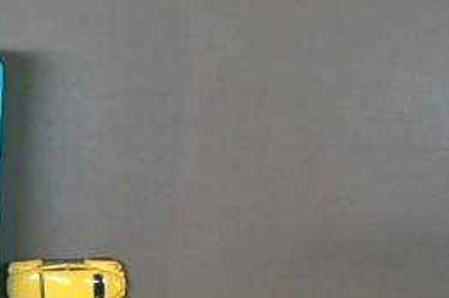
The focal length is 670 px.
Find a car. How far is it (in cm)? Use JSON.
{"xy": [67, 285], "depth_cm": 57.9}
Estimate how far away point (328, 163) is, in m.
0.592
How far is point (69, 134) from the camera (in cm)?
59.5
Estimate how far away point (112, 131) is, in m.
0.594
